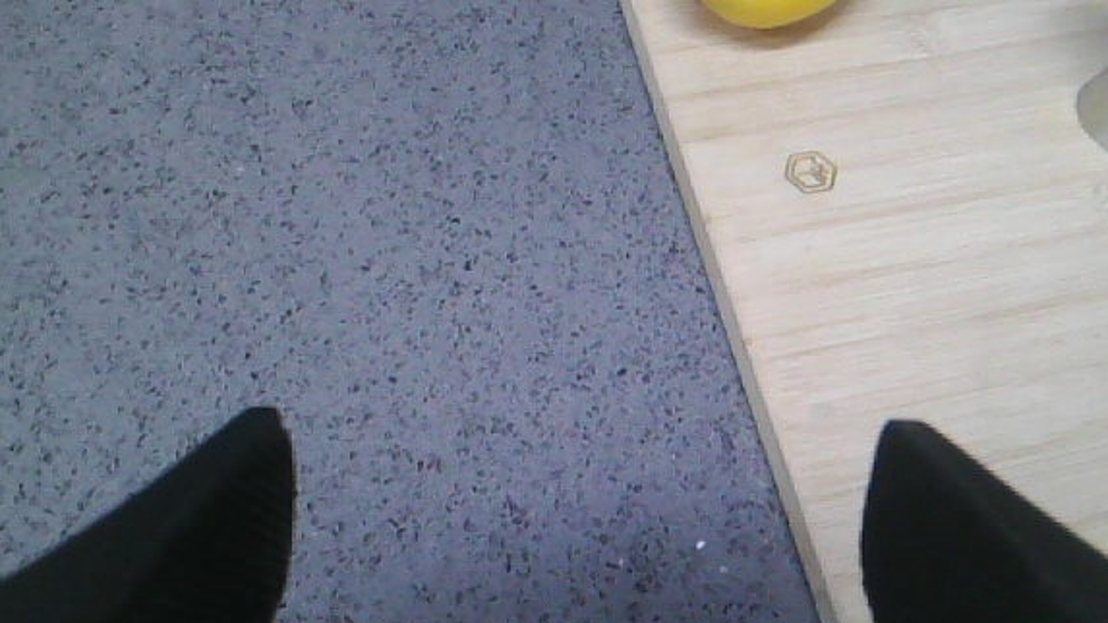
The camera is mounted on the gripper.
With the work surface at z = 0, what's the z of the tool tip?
About 0.16 metres.
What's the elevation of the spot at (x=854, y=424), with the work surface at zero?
About 0.02 metres.
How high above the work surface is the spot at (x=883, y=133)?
About 0.02 metres.
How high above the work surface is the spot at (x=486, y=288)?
About 0.00 metres.
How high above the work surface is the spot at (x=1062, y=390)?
About 0.02 metres.
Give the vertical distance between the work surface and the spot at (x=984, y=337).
About 0.02 metres.
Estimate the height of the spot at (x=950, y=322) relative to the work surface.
About 0.02 metres.
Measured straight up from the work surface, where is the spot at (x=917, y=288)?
About 0.02 metres.
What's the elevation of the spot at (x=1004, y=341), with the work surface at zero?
About 0.02 metres.
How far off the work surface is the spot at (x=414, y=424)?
About 0.00 metres.
